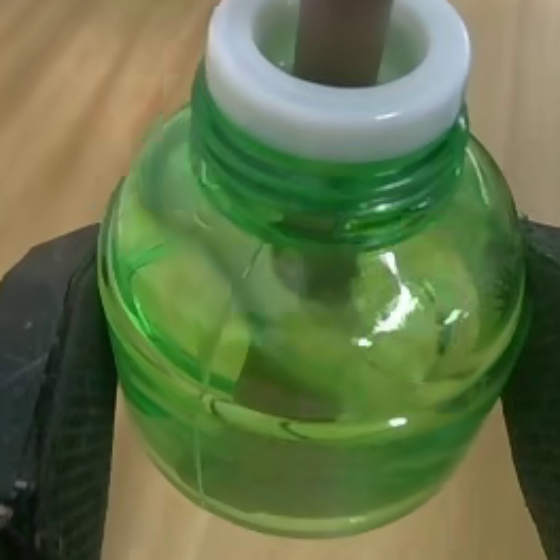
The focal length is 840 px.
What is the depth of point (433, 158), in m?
0.066
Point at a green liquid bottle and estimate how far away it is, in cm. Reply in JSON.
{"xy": [312, 249], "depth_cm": 6.9}
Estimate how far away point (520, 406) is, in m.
0.084
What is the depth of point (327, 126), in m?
0.062
